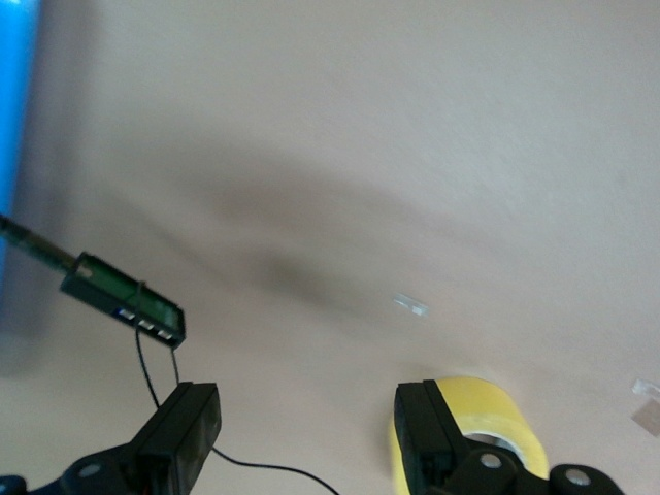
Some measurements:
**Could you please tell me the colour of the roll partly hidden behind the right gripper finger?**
Yellow

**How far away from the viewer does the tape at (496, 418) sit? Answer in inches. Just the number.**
11.3

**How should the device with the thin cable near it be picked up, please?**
Grip its body gently, without snagging the cable.

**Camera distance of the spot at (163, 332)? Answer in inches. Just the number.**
9.8

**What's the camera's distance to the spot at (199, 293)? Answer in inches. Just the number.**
12.6

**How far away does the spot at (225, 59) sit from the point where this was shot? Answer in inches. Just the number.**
10.9

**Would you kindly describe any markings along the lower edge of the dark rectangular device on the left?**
It has a row of small, light-coloured marks along its lower edge.

